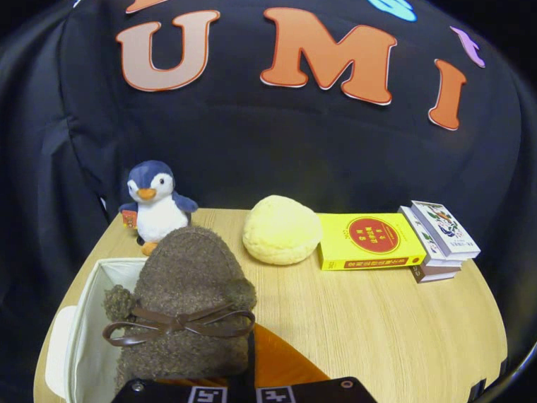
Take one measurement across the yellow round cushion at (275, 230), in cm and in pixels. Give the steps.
Actual span ≈ 16.1 cm
Opposite edges: (245, 217), (316, 247)
Span in pixels = √((316 - 245)² + (247 - 217)²) = 77 px
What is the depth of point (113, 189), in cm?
80.7
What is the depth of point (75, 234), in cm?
79.3
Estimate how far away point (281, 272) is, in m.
0.477
